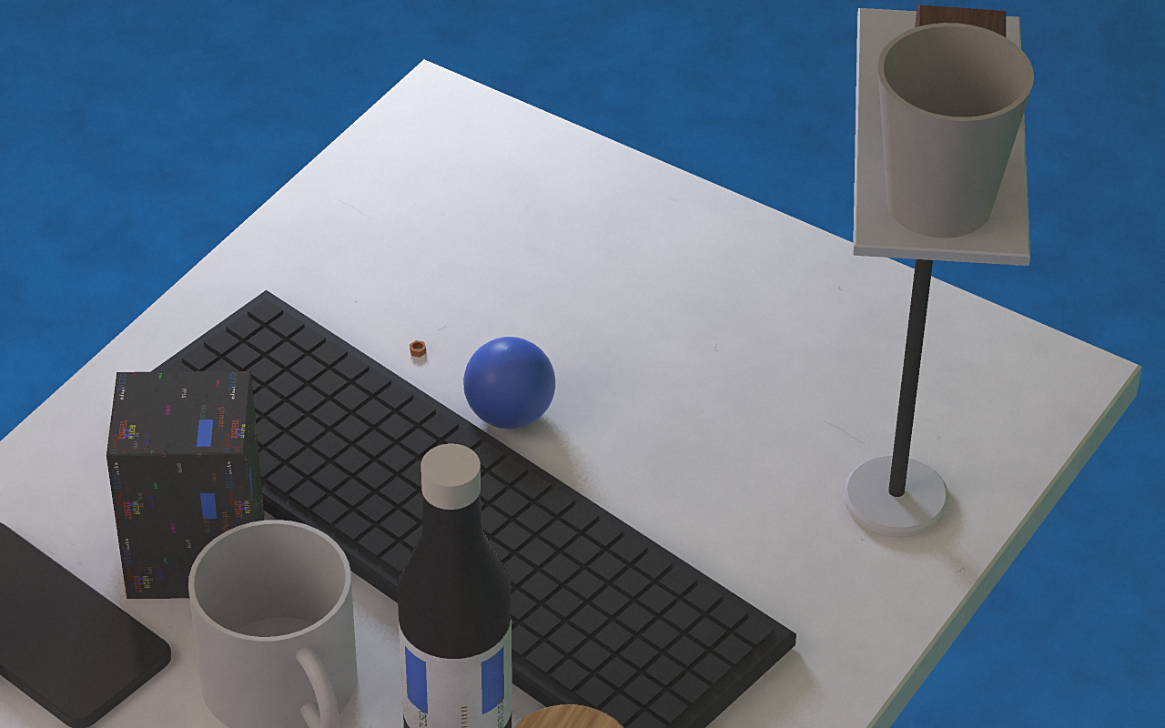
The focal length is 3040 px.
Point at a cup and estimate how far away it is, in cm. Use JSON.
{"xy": [944, 151], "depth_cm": 151.7}
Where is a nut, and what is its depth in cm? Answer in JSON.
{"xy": [418, 346], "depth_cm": 192.8}
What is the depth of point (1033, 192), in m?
3.098
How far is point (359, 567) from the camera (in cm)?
178.1
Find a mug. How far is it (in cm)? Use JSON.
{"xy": [273, 601], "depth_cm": 175.1}
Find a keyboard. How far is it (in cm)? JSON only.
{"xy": [551, 539], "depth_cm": 179.0}
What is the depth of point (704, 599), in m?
1.758
